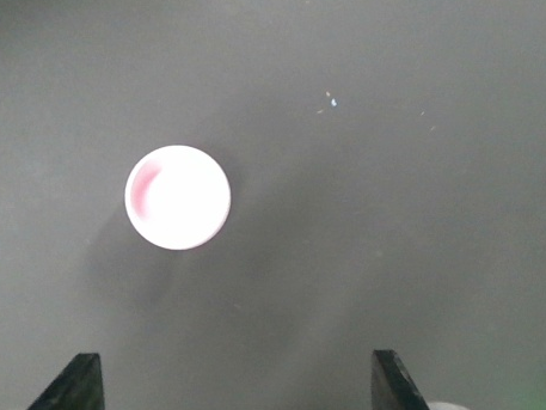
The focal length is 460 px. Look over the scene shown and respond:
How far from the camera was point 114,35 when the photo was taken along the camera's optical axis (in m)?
0.396

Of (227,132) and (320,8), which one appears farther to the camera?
(320,8)

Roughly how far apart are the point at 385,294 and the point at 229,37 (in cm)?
30.5

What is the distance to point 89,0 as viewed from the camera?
389 mm

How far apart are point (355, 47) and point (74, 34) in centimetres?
27.1

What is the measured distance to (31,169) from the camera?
14.64 inches

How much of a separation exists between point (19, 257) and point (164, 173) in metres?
0.133

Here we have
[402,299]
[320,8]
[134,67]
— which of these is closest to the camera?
[134,67]

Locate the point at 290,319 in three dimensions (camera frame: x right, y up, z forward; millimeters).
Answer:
(18, -113, 454)

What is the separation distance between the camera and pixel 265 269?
1.460 ft

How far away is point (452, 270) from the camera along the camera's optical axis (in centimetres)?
52.7

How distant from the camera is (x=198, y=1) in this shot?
16.68 inches

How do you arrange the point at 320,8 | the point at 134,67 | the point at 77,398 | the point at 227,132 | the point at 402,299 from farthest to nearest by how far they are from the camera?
the point at 402,299
the point at 320,8
the point at 227,132
the point at 134,67
the point at 77,398

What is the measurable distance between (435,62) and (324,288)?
0.282 m

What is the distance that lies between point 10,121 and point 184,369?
0.844ft

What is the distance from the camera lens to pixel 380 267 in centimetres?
49.2

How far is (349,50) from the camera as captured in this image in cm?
48.0

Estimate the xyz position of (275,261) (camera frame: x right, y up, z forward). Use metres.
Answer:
(0.002, -0.054, 0.449)

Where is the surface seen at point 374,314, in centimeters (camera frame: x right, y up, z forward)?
(10.7, -11.6, 48.9)

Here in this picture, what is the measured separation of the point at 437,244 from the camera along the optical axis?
52.0cm

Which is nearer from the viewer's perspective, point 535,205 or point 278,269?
point 278,269

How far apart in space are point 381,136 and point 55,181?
1.052ft

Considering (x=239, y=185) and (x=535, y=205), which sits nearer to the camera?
(x=239, y=185)
